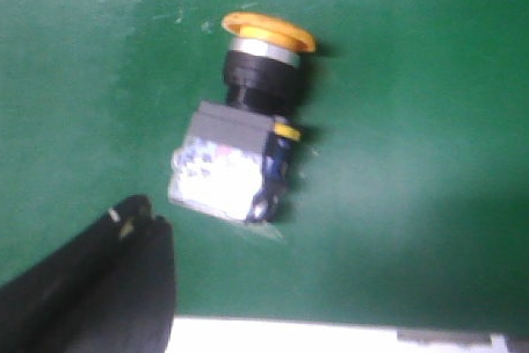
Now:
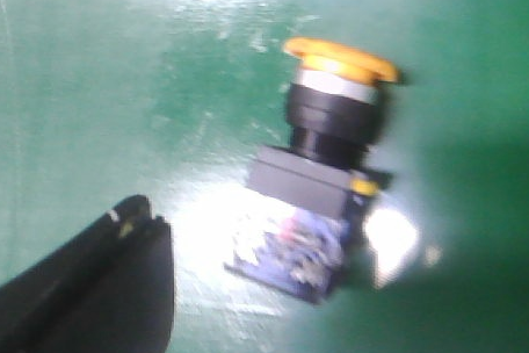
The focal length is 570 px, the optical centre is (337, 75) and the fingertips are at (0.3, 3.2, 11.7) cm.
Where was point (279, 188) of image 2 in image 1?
[214, 133]
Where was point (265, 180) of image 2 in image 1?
[203, 127]
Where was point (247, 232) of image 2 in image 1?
[188, 169]
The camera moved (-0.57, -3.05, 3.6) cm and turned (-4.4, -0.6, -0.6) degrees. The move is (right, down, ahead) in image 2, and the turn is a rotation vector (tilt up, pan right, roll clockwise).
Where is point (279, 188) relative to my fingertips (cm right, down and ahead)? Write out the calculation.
In image 1: (214, 133)
Lens distortion: small
Without the rotation = (214, 133) rotated by (4.4, 0.6, 0.6) degrees = (220, 88)
Disparity in y = 88 − 188 = -100 px
Pixels from centre = 88 − 75 = 13 px
Depth = (focal length × move down − pixels from centre × move ahead) / disparity = (570 × (-3.05) − 13 × 3.6) / (-100) = (-1738.5 − 46.8) / (-100) = -1785.3 / (-100) = 17.9 cm
Right of the camera = (x − centre x) × depth / focal length = (279 − 337) × 17.9 / 570 = -1.8 cm
Down from the camera = (y − centre y) × depth / focal length = (188 − 75) × 17.9 / 570 = 3.5 cm
From the fingertips = (right, down, depth) − fingertips = (-1.8, 3.5, 17.9) − (0.3, 3.2, 11.7) = (-2.1, 0.3, 6.2) cm
Between the fingers? no
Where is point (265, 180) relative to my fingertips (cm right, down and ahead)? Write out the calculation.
In image 1: (203, 127)
Lens distortion: small
Without the rotation = (203, 127) rotated by (4.4, 0.6, 0.6) degrees = (209, 82)
Disparity in y = 82 − 180 = -98 px
Pixels from centre = 82 − 75 = 7 px
Depth = (focal length × move down − pixels from centre × move ahead) / disparity = (570 × (-3.05) − 7 × 3.6) / (-98) = (-1738.5 − 25.2) / (-98) = -1763.7 / (-98) = 18.0 cm
Right of the camera = (x − centre x) × depth / focal length = (265 − 337) × 18.0 / 570 = -2.3 cm
Down from the camera = (y − centre y) × depth / focal length = (180 − 75) × 18.0 / 570 = 3.3 cm
From the fingertips = (right, down, depth) − fingertips = (-2.3, 3.3, 18.0) − (0.3, 3.2, 11.7) = (-2.6, 0.1, 6.3) cm
Between the fingers? no
